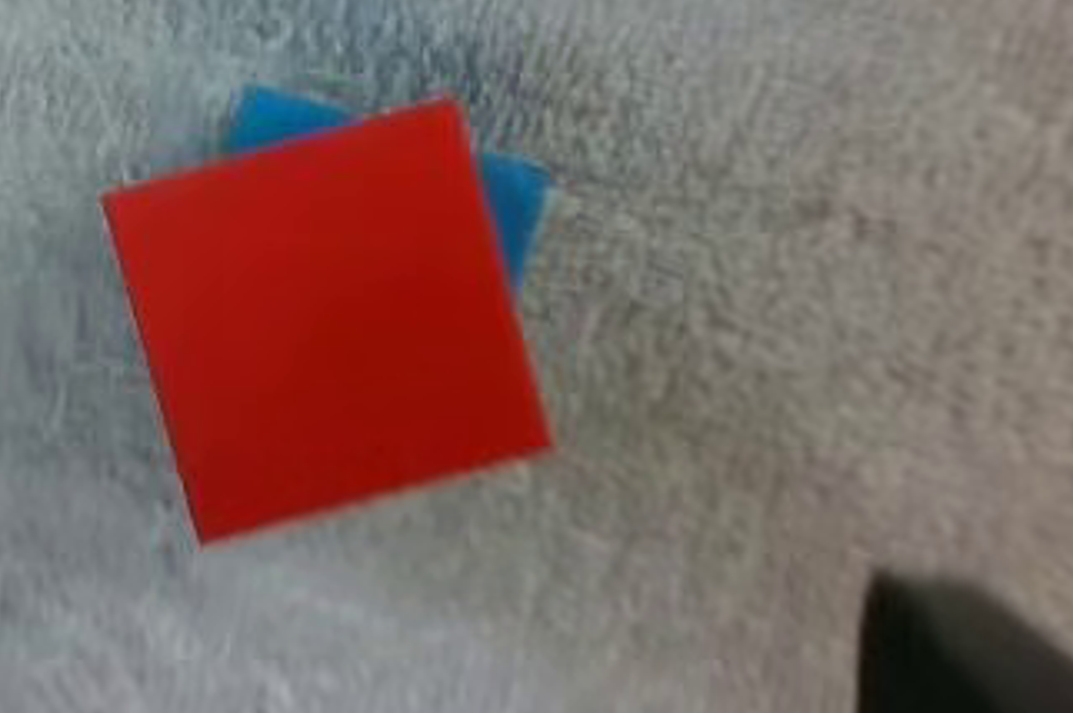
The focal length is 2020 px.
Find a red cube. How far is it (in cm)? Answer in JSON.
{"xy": [318, 294], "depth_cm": 21.8}
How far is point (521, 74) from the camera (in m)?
0.29
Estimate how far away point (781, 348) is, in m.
0.29
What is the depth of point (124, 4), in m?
0.29
